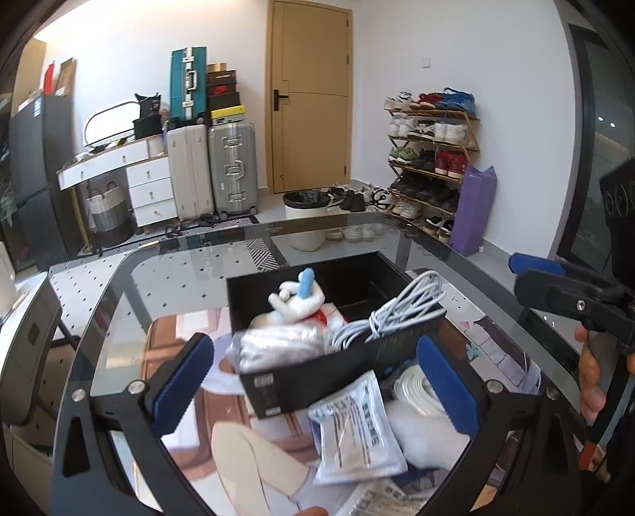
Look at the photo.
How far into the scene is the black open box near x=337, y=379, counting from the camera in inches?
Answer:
7.0 inches
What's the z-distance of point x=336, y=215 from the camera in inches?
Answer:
24.9 inches
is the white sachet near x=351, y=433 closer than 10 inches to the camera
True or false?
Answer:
true
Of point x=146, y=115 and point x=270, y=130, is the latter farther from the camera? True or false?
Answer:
true
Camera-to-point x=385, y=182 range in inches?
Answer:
87.0 inches
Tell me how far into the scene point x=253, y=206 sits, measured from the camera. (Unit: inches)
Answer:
74.5 inches
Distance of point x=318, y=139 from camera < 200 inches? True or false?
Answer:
true
